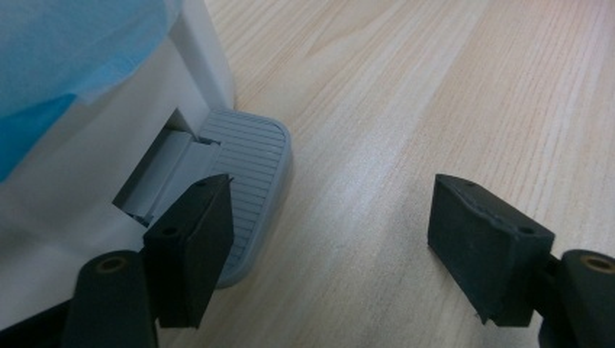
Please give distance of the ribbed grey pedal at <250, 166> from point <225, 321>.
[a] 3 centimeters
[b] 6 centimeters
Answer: b
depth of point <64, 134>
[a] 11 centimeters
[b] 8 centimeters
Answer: b
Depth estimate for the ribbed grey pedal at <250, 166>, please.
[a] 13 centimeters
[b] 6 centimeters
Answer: a
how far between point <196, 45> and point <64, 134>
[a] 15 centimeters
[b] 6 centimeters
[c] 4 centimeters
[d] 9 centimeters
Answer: b
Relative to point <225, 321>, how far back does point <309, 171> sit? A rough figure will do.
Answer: 3 centimeters
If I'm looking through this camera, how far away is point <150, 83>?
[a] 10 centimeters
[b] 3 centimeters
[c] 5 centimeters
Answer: a
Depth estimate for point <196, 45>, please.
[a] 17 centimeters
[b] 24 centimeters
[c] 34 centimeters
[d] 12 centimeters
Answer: d
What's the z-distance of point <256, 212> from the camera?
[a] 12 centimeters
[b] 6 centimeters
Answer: a
